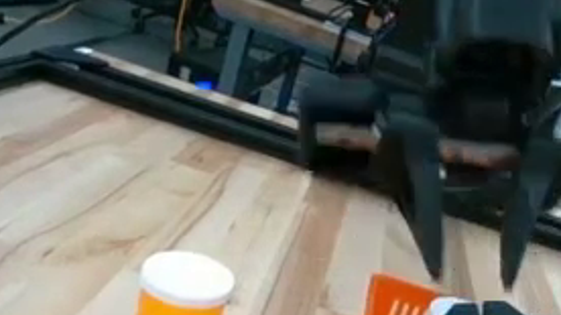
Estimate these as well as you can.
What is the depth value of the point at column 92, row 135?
about 0.70 m
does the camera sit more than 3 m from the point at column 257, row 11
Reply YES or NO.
NO
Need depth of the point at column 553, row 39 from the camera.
about 0.30 m
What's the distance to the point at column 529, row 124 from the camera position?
about 0.32 m
